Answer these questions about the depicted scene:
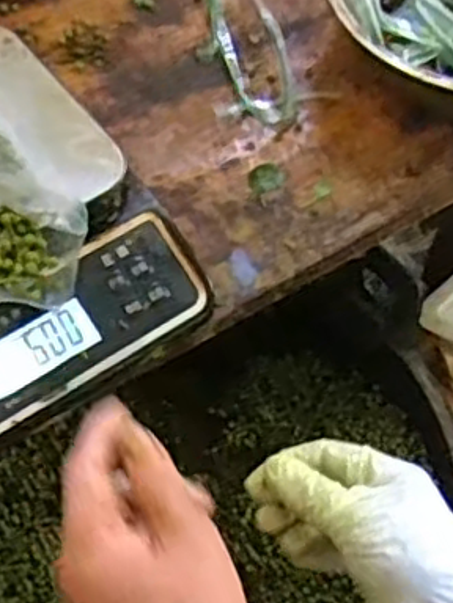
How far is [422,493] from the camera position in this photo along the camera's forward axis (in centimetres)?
40.8

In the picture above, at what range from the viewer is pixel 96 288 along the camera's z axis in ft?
1.55

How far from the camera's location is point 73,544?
351 millimetres

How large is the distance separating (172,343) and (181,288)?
2.9 centimetres

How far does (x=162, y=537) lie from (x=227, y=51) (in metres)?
0.36

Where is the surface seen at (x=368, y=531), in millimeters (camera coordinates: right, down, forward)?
(62, 100, 385)

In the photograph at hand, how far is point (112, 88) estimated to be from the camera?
59.0 centimetres

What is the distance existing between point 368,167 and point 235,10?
0.15 m

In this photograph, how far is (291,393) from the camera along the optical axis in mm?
663

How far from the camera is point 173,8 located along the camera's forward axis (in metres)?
0.63

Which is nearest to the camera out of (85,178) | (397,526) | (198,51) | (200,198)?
(397,526)

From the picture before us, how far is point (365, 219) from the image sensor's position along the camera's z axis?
1.744 feet

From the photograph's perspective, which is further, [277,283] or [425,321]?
[425,321]

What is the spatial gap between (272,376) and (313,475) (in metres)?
0.26

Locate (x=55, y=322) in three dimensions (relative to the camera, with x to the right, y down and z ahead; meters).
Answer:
(-0.086, 0.012, 0.466)

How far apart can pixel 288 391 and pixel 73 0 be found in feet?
0.99

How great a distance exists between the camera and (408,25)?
0.56 metres

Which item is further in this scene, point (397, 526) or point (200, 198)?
point (200, 198)

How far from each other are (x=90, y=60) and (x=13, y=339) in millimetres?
225

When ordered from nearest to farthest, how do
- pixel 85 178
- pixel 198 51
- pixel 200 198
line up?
pixel 85 178 → pixel 200 198 → pixel 198 51

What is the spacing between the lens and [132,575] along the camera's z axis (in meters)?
0.34

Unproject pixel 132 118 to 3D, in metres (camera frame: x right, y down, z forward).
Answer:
(-0.057, -0.110, 0.580)

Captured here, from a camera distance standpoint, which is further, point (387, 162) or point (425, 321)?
point (425, 321)
